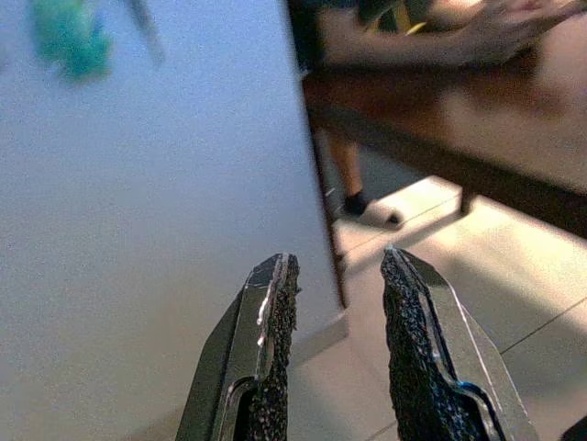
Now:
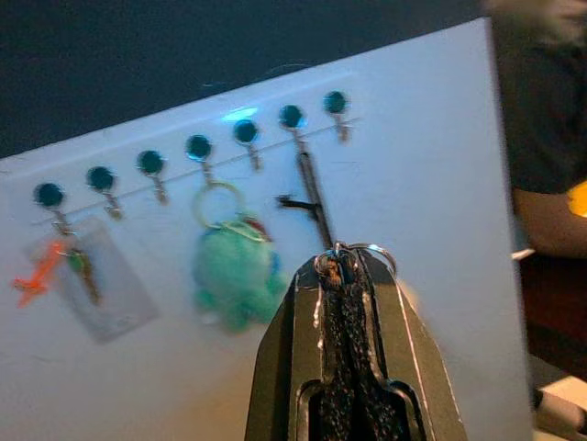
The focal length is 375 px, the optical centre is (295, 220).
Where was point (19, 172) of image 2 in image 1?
out of view
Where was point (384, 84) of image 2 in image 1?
out of view
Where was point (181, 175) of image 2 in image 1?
out of view
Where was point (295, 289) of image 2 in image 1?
on the gripper
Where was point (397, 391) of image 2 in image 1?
on the gripper
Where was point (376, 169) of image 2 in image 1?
out of view
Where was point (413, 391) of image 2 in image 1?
on the gripper
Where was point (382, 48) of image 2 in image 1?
out of view
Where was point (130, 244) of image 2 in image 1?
out of view
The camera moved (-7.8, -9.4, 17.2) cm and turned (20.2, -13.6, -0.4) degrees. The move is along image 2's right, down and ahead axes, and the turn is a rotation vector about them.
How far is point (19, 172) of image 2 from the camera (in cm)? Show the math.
Same point in image 1: out of view, so can't triangulate
Estimated depth ~ 28.5 cm
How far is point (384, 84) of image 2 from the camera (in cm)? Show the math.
Same point in image 1: out of view, so can't triangulate
Estimated depth ~ 33.9 cm
